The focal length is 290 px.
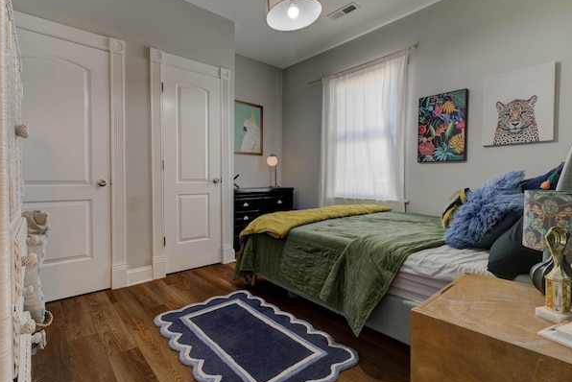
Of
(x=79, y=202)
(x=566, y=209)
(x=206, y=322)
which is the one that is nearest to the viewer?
(x=566, y=209)

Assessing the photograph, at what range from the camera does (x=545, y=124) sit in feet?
7.83

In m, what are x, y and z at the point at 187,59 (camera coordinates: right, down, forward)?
(-1.00, -1.34, 2.95)

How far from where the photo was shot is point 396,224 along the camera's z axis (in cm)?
240

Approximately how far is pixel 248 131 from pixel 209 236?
181cm

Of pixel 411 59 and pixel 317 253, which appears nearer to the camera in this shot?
pixel 317 253

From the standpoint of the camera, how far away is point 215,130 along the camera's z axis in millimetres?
3175

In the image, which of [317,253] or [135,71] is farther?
[135,71]

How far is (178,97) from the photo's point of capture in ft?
9.50

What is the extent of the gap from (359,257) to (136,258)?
204 cm

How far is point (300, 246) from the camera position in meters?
2.06

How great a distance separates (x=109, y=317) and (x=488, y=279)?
7.38ft

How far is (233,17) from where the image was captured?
3246mm

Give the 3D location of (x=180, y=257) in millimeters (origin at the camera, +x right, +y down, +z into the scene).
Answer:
(-1069, 678, 2941)

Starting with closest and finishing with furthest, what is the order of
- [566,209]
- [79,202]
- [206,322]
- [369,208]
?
[566,209] < [206,322] < [79,202] < [369,208]

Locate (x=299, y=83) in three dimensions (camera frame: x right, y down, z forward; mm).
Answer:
(211, -1632, 4453)

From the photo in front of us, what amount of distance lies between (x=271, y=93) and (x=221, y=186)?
2086mm

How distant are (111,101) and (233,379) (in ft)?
7.66

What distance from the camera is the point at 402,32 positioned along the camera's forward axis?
10.7 ft

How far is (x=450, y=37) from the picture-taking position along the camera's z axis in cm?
292

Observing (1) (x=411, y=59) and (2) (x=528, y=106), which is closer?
(2) (x=528, y=106)

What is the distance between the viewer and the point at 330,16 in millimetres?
3253

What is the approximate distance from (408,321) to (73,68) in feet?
9.64
